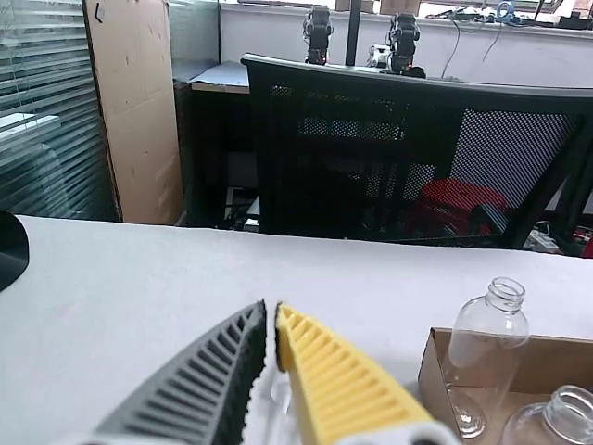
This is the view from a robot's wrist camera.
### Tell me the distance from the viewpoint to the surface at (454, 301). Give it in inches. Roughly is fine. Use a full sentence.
Relative to the camera, the surface at (454, 301) sits at a depth of 18 inches.

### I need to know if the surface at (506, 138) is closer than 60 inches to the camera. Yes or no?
yes

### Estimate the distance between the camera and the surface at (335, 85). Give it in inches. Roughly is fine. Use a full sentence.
The surface at (335, 85) sits 27 inches from the camera.

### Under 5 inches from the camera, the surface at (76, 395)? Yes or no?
no

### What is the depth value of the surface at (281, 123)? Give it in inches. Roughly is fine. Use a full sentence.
The camera is separated from the surface at (281, 123) by 30 inches.

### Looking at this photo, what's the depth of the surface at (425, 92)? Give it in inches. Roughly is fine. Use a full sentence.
From where the picture was taken, the surface at (425, 92) is about 26 inches away.

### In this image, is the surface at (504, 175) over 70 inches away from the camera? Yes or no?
no

